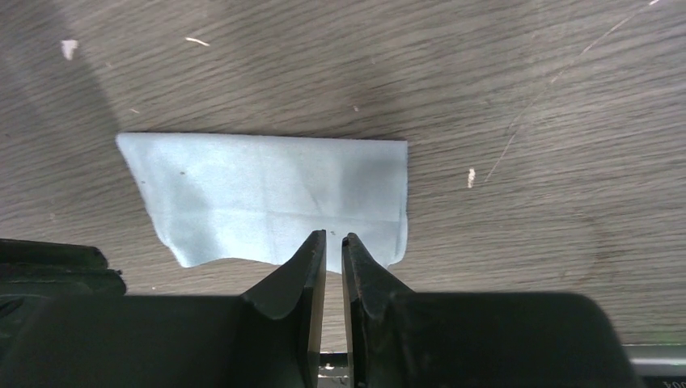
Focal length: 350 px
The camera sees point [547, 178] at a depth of 5.3 inches.
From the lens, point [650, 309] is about 5.8 inches away.
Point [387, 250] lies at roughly 6.4 inches from the camera.
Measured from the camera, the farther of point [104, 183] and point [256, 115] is point [104, 183].
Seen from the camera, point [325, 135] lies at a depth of 5.8 inches.
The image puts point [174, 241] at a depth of 7.3 inches.
